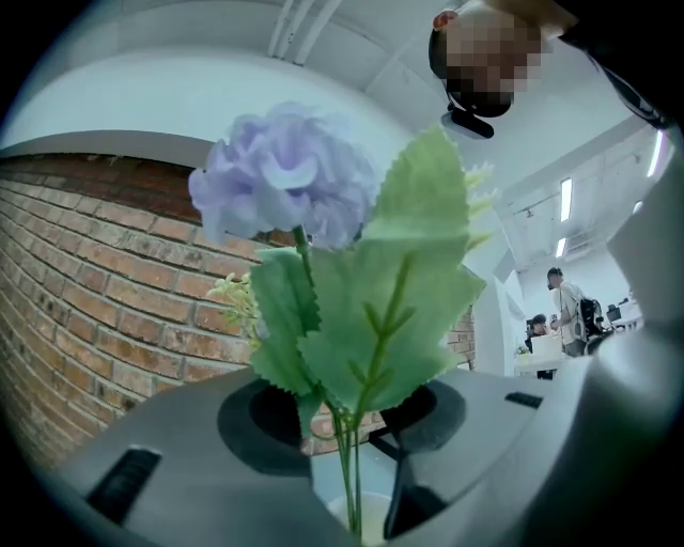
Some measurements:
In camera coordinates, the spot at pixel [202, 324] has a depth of 11 in.
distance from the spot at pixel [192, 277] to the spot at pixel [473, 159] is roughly 87 in
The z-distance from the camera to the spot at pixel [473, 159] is 45 in.
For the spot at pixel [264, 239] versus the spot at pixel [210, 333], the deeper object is the spot at pixel [264, 239].
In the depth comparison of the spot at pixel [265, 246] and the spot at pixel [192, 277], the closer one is the spot at pixel [192, 277].
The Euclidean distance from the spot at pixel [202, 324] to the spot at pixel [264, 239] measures 10 in.
